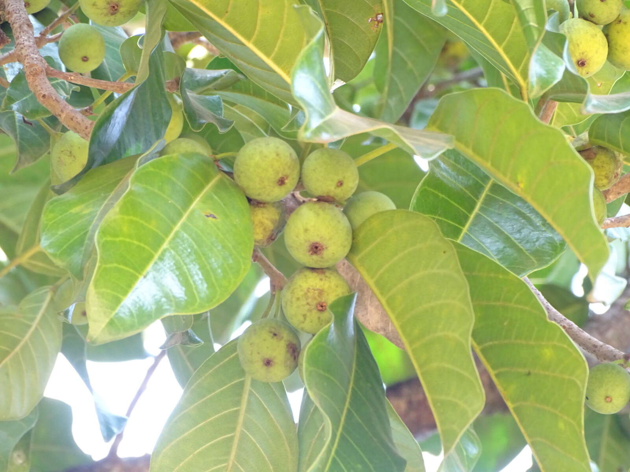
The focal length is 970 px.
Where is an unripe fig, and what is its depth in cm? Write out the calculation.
Position in the image: (318, 235)
Endpoints: (286, 222), (349, 247)
Size in pixels = sqrt((349 - 286)**2 + (247 - 222)**2) = 68 px
Real size ~ 3.0 cm
Depth = focal length * real size / size in pixels = 970 * 3.0 / 68 = 42.8 cm
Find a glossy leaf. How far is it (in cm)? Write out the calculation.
Position in the image: (425, 310)
Endpoints: (387, 211), (467, 426)
Size in pixels = sqrt((467 - 387)**2 + (426 - 211)**2) = 229 px
Real size ~ 9.6 cm
Depth = focal length * real size / size in pixels = 970 * 9.6 / 229 = 40.7 cm
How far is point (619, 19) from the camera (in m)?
0.467
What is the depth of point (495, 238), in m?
0.488
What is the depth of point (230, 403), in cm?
49.5
